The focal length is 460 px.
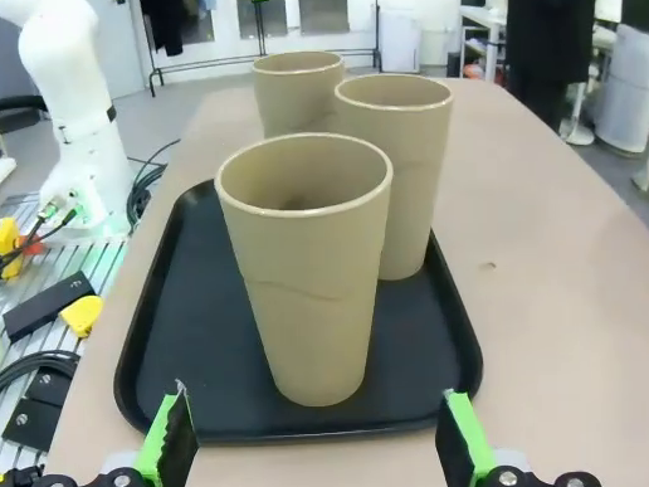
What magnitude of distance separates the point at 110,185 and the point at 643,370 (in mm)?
773

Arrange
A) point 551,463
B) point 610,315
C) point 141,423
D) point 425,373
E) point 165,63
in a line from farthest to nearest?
point 165,63 > point 610,315 > point 425,373 > point 141,423 > point 551,463

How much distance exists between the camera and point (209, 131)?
2.228ft

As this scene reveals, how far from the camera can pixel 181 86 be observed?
3848 mm

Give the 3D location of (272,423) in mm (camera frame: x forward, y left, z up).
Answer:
(276, 33, -115)

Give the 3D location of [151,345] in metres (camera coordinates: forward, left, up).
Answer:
(0.335, 0.136, -0.079)

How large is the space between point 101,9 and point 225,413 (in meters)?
4.143

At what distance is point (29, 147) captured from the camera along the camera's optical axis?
3127 mm

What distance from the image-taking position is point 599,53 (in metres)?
2.733

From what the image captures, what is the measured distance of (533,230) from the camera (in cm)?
43.8

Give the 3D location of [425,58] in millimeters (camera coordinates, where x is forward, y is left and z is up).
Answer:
(3942, -939, 1721)

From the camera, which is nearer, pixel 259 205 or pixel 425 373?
pixel 259 205

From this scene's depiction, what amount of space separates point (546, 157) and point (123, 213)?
673 mm

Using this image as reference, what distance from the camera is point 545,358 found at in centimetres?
30.9

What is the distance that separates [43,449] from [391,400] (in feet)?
1.245

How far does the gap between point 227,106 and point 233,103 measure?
0.013 m

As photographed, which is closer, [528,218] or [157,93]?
[528,218]

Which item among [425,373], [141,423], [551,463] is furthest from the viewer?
[425,373]

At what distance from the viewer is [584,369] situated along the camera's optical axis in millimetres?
297

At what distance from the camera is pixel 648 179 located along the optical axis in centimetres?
219.4

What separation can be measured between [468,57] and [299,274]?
11.138 feet

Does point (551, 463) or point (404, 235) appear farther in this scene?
point (404, 235)

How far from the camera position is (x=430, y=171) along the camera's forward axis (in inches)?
12.73
